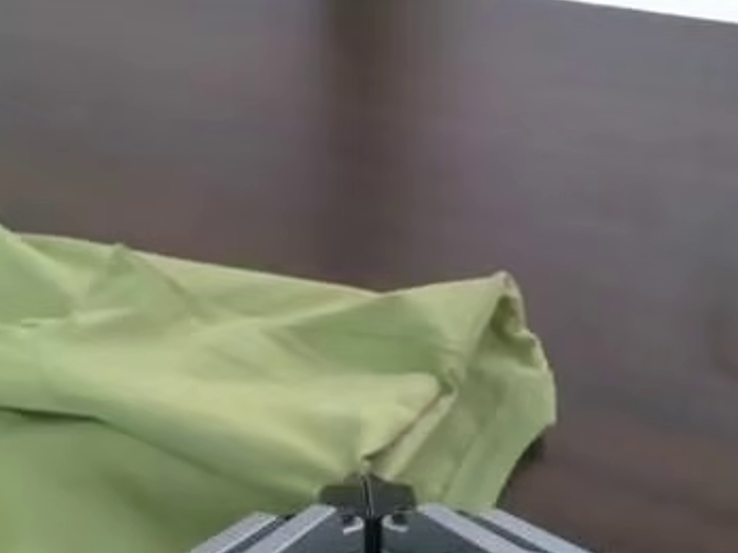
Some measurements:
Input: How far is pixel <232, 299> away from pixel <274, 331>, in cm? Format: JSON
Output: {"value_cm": 4}
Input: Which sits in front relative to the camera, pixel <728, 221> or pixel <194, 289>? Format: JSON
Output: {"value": "pixel <194, 289>"}
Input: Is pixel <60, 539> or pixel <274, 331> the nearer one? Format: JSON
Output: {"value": "pixel <60, 539>"}
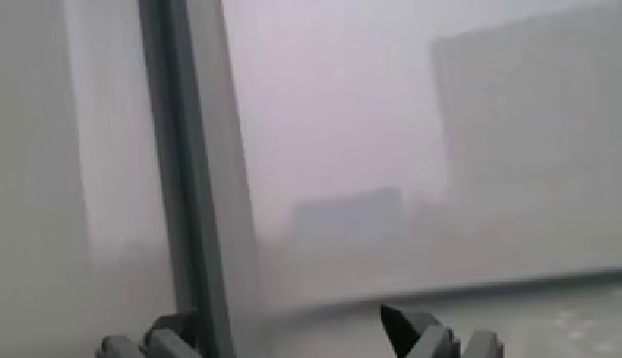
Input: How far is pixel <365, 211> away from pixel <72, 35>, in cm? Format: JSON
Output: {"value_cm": 69}
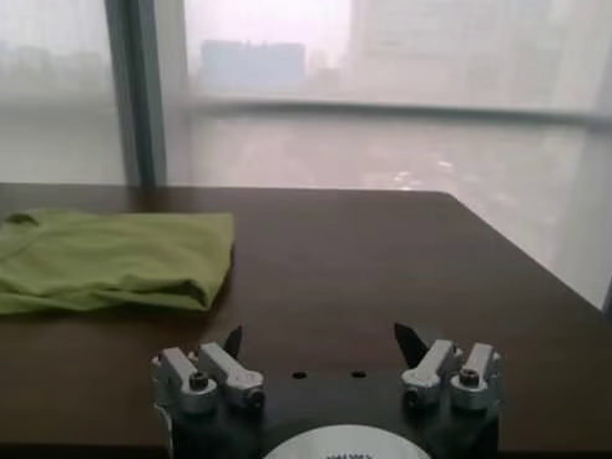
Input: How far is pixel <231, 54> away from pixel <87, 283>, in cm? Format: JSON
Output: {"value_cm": 68}
